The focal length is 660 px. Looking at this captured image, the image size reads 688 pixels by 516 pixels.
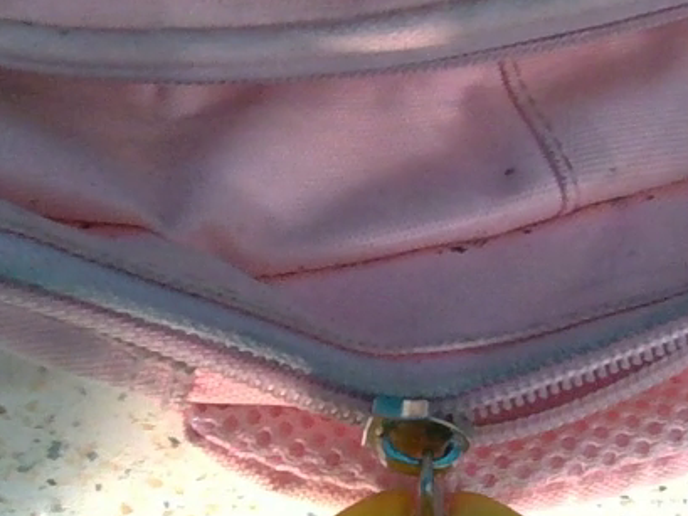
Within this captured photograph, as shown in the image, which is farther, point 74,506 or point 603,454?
point 74,506

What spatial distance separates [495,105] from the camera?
0.131 meters

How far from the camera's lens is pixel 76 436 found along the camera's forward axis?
5.57 inches

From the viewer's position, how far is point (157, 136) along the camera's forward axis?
0.134 meters

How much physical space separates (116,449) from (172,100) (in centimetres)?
7.4

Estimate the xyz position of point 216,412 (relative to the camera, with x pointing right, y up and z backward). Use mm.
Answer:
(-23, -28, -122)

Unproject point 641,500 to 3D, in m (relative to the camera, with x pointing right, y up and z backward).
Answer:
(0.079, -0.065, -0.163)

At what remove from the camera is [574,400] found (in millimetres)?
105

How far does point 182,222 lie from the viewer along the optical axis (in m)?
0.134

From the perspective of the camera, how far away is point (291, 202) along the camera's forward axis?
5.30 inches

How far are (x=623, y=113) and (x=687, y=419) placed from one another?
61 mm

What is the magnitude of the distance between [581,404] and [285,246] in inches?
2.53

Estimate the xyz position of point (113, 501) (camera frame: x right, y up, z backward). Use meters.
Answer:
(-0.049, -0.052, -0.143)

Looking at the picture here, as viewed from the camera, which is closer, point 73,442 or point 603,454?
point 603,454

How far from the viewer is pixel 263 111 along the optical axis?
13.3cm

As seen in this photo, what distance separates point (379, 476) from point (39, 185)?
0.275 feet

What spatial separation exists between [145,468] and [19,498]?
0.025 m

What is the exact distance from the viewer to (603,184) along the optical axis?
125mm

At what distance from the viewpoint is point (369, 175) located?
13.4 cm
